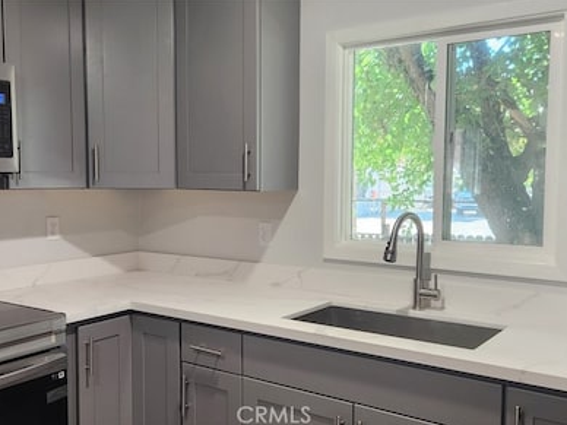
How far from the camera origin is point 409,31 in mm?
2376

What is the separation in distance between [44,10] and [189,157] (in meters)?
0.79

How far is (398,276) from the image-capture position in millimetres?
2448

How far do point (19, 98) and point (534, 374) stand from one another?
1.91 m

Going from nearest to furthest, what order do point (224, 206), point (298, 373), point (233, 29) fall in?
point (298, 373), point (233, 29), point (224, 206)

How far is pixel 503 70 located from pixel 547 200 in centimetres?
49

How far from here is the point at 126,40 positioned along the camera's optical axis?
255cm

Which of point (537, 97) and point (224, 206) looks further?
point (224, 206)

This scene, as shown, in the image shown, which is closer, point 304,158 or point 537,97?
point 537,97

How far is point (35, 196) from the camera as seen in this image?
2685 millimetres

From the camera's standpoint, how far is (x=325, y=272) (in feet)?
8.63

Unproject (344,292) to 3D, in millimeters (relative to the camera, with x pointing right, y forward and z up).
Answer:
(245, 2572, -327)

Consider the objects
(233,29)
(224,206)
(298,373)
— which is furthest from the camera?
(224,206)

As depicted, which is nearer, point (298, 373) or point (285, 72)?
point (298, 373)

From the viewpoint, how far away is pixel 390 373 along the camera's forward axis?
1832 mm

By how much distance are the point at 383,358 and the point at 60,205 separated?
167cm

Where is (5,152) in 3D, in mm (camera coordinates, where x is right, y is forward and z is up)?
(-966, 2142, 208)

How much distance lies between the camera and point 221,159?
2528 millimetres

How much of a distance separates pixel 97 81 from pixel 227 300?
1.02 metres

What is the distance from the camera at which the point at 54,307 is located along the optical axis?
2.23 m

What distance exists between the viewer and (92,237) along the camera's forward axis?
2.96 metres

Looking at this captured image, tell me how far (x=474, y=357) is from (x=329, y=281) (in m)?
0.97

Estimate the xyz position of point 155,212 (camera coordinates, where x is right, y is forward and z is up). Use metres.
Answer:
(-0.65, 3.15, 0.00)
